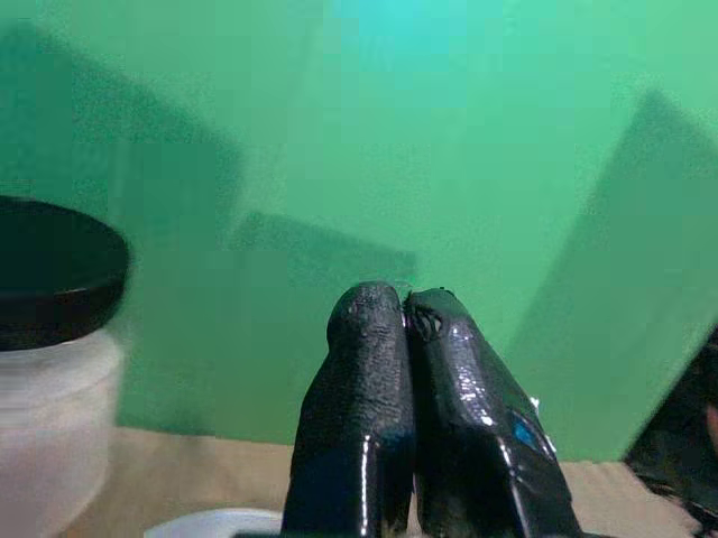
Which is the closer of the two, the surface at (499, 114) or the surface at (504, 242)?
surface at (499, 114)
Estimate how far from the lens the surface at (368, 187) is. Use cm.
29
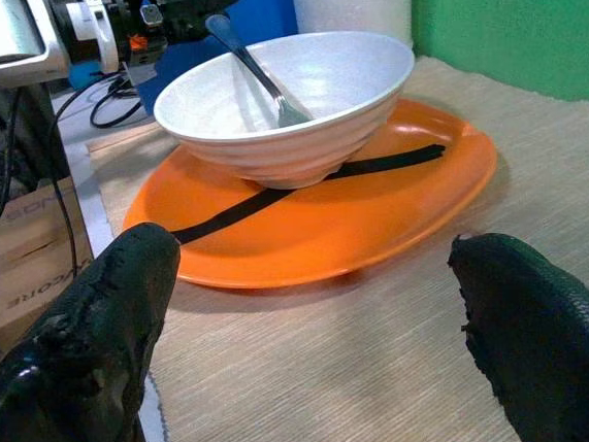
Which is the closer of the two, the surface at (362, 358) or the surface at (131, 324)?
surface at (131, 324)
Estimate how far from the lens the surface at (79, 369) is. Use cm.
6
